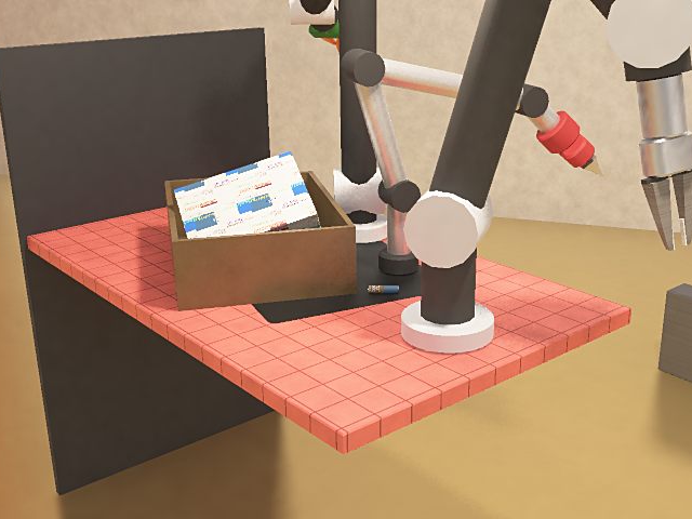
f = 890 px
I'm trying to tell which is farther from the camera, the spot at 412,278 or the spot at 78,430. Answer: The spot at 78,430
I'm trying to tell which is farther from the camera, the spot at 679,387 or the box at pixel 248,200. Answer: The spot at 679,387
I'm trying to tell which is farther from the camera, the spot at 319,209 or the spot at 372,368. Answer: The spot at 319,209
